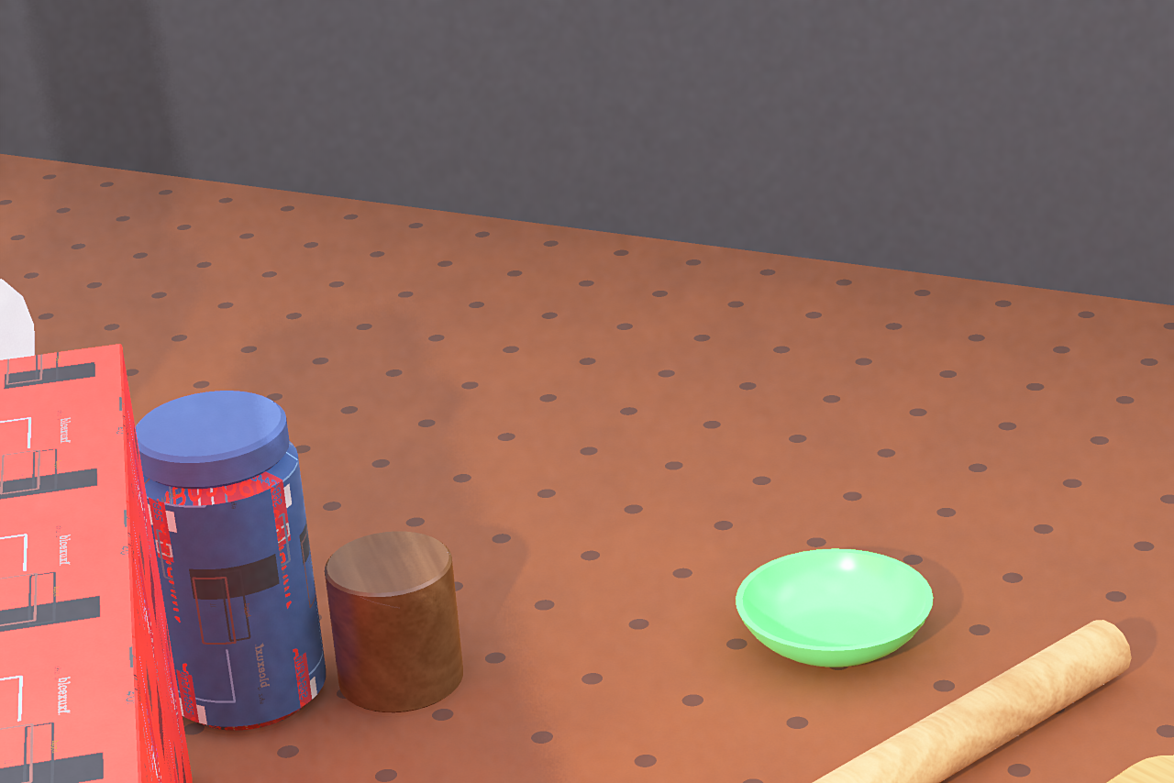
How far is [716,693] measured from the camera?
3.472 ft

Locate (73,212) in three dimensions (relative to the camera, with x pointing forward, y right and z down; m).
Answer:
(1.617, -0.336, -0.117)

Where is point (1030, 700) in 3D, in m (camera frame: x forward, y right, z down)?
(1.003, 0.180, 0.126)

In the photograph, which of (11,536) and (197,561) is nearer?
(11,536)

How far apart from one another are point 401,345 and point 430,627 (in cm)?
37.4

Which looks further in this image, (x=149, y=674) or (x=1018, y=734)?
(x=1018, y=734)

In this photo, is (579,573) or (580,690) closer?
(580,690)

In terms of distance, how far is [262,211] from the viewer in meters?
1.597

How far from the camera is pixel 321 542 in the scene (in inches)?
47.22

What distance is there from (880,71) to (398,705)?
1.727ft

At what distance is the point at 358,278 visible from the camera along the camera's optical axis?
4.883 feet

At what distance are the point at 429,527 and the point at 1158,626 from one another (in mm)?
351

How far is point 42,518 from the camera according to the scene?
32.13 inches

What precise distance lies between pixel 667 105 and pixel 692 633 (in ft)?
1.511

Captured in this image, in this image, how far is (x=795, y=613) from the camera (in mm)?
1104

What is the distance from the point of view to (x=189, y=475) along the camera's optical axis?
3.276 ft

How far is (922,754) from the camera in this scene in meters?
0.970

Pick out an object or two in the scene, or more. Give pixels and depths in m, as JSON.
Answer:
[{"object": "jar", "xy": [232, 557], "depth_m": 1.013}]
